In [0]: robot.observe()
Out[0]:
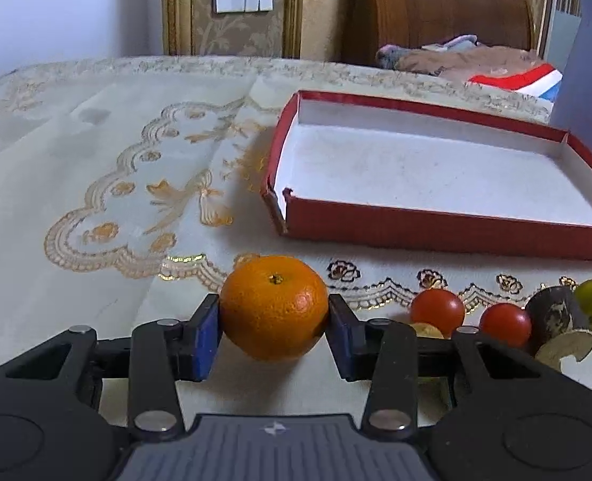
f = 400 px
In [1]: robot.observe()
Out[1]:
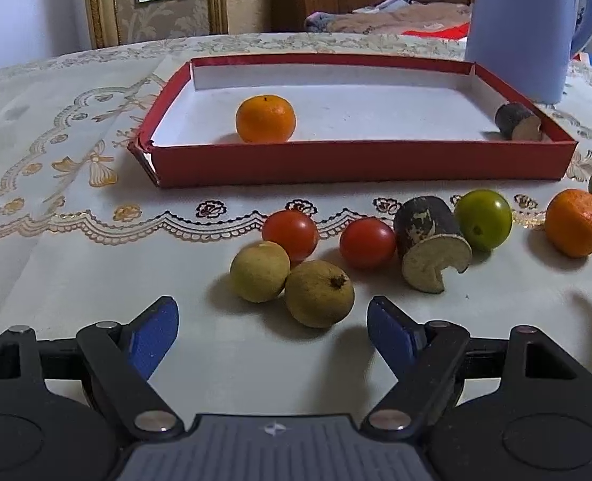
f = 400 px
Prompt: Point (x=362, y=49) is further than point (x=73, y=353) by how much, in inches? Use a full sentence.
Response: The extra depth of point (x=362, y=49) over point (x=73, y=353) is 18.5 in.

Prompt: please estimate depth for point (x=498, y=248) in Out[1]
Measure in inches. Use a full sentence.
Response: The camera is separated from point (x=498, y=248) in Out[1] by 8.5 in.

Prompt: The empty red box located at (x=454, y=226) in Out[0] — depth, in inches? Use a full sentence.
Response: The empty red box located at (x=454, y=226) in Out[0] lies at roughly 9.0 in from the camera.

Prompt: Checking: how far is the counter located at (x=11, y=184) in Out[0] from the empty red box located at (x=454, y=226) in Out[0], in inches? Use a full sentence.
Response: The estimated distance from the empty red box located at (x=454, y=226) in Out[0] to the counter located at (x=11, y=184) in Out[0] is 13.4 in.

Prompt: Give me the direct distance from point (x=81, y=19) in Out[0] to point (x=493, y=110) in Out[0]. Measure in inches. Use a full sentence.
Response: distance from point (x=81, y=19) in Out[0] to point (x=493, y=110) in Out[0] is roughly 34.4 in

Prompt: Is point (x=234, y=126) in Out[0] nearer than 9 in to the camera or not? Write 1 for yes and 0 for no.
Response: 0

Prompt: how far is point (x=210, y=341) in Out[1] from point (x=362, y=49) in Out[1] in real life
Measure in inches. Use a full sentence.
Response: A string stretched from point (x=362, y=49) in Out[1] to point (x=210, y=341) in Out[1] would measure 21.0 in.

